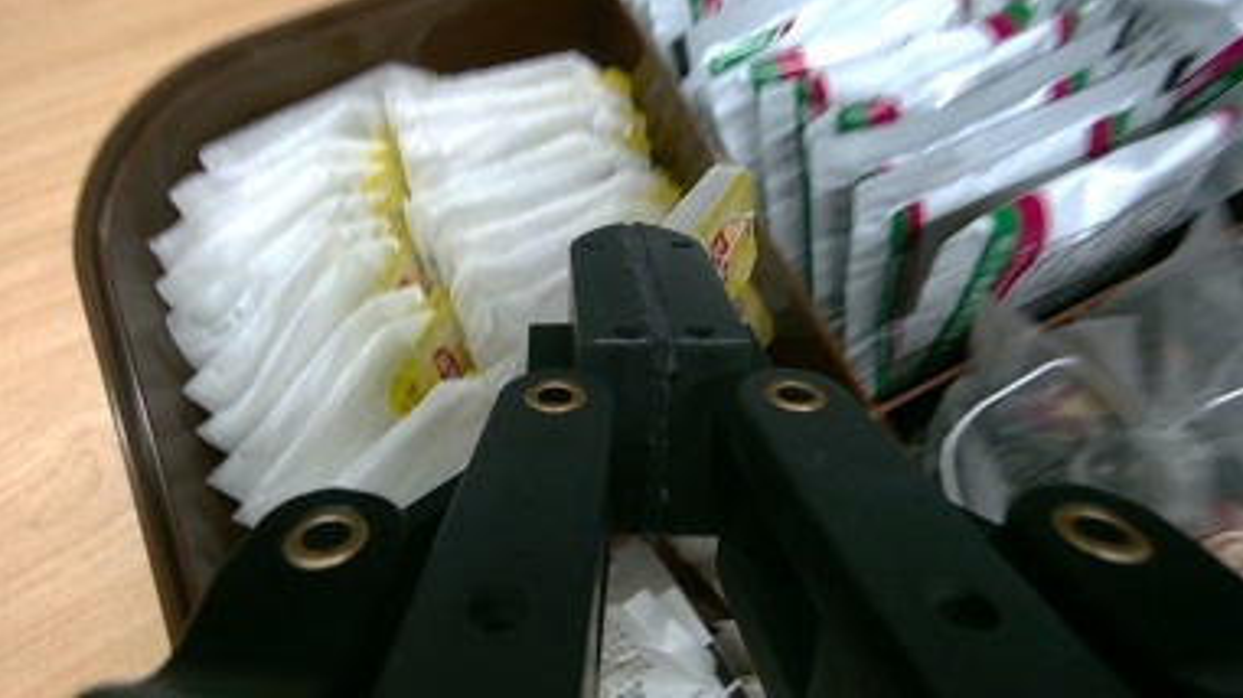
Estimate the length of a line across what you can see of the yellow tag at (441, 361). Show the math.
Physical size ≈ 1.2 cm
Endpoints: (416, 350), (464, 371)
Size in pixels = √((464 − 416)² + (371 − 350)²) = 52 px
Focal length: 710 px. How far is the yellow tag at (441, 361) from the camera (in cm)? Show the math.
Distance = focal length × physical size / size in pixels = 710 × 1.2 / 52 = 16.4 cm
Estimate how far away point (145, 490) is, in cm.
12.5
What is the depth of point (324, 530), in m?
0.063
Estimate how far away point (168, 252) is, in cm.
15.4
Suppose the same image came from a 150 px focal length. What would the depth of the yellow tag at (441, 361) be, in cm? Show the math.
Distance = focal length × physical size / size in pixels = 150 × 1.2 / 52 = 3.5 cm
